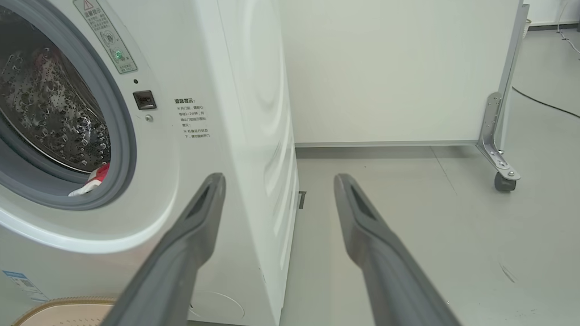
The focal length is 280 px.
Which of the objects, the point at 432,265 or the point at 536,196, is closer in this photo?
the point at 432,265

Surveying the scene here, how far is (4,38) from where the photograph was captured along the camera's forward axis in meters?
0.397

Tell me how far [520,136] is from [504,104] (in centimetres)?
32.3

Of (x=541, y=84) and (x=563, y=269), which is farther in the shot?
(x=541, y=84)

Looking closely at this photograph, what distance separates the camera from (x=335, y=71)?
849 mm

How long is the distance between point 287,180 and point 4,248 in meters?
0.573

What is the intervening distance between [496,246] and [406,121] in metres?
0.422

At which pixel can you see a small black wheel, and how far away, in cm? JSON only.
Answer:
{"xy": [501, 182], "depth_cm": 80.3}

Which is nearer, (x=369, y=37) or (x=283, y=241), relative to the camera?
(x=283, y=241)

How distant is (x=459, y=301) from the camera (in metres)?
0.554

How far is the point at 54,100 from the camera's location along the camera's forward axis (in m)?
0.492

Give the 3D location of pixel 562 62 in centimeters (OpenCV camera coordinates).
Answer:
(163.4, -60.4, 176.4)

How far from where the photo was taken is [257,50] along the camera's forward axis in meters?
0.417

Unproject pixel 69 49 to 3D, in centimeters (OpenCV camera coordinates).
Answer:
(-23.2, -12.0, 27.6)

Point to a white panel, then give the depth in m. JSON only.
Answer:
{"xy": [388, 49], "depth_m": 0.804}

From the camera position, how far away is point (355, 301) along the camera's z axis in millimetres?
568

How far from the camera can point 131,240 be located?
1.352 feet

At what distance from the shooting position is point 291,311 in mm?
560

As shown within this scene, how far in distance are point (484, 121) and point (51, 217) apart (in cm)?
110.0
